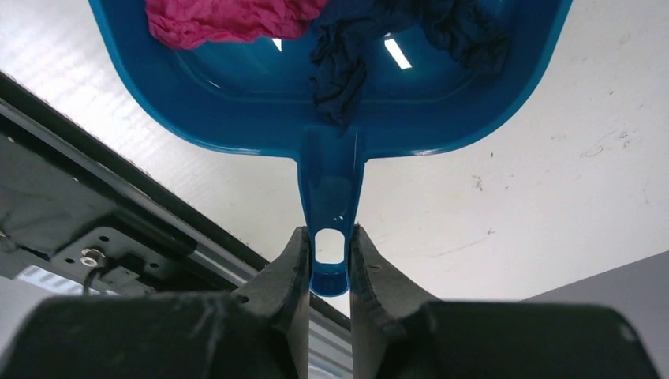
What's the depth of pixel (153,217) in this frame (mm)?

about 242 mm

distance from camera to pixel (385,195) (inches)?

about 9.2 in

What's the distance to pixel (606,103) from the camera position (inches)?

about 7.8 in

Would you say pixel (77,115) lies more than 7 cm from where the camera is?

yes

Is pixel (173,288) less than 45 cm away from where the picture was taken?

yes

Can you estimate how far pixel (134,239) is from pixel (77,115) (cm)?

about 10.3 cm

